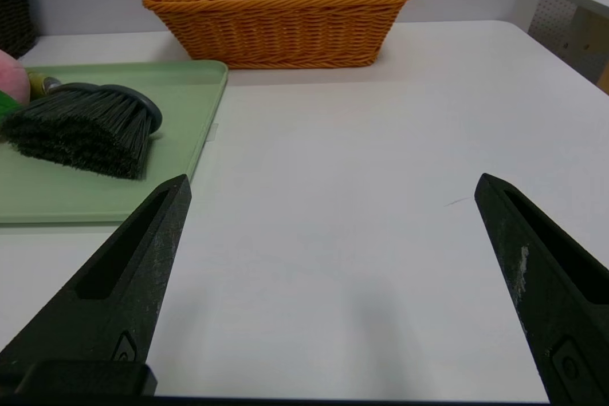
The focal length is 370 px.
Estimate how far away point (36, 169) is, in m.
0.313
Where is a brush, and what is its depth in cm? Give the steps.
Location: (81, 129)
Endpoints: (21, 108), (149, 139)
Span in the image = sqrt((149 - 21)**2 + (139 - 108)**2) = 132 px
Actual span ~ 10.6 cm
Distance = focal length * actual span / span in the image = 370 * 10.6 / 132 = 29.7 cm
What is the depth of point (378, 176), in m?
0.294
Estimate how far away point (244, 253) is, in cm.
24.1
